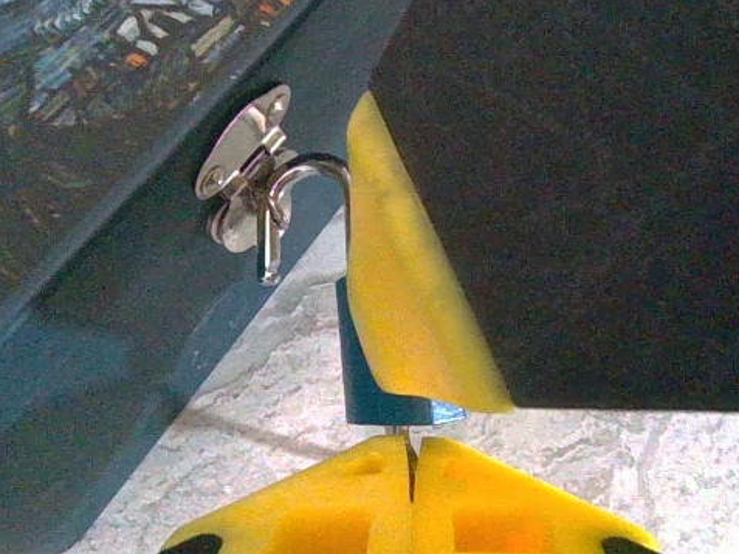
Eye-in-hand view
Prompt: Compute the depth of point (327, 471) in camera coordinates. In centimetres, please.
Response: 8.1cm

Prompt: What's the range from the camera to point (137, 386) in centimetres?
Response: 11.6cm

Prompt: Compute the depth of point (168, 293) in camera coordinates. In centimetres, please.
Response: 10.5cm

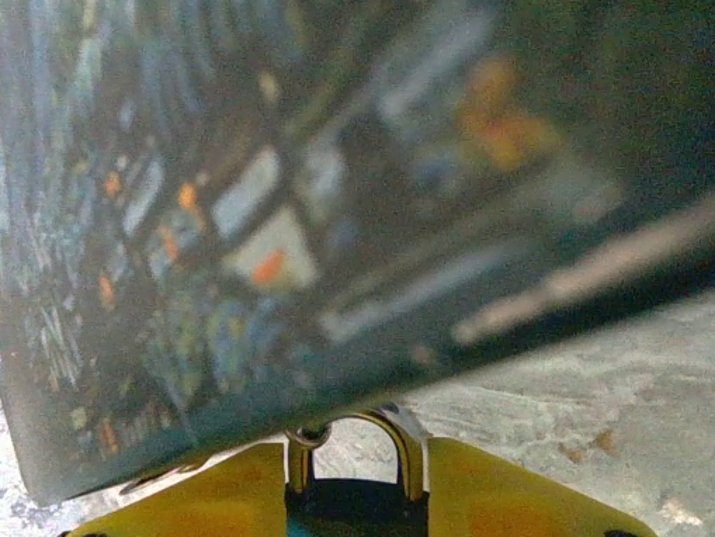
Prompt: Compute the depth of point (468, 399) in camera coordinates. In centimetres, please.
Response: 11.8cm

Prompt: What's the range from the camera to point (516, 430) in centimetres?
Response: 11.0cm

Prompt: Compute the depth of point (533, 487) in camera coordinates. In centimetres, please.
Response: 7.6cm

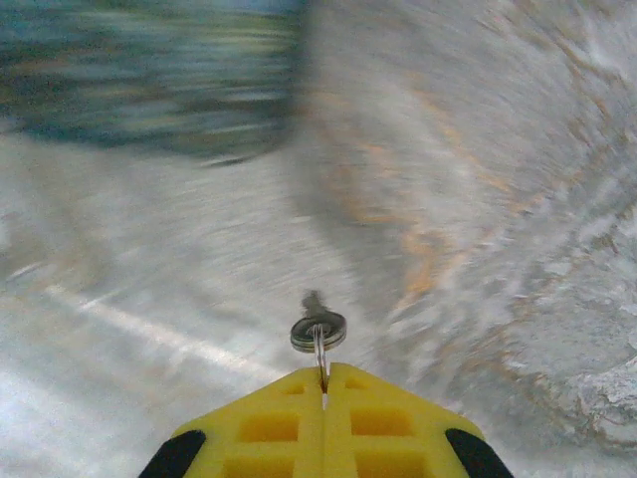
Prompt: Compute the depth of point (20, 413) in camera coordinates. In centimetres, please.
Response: 19.3cm

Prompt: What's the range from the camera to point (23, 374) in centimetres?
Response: 18.8cm

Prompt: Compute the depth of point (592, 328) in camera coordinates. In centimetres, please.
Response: 17.9cm

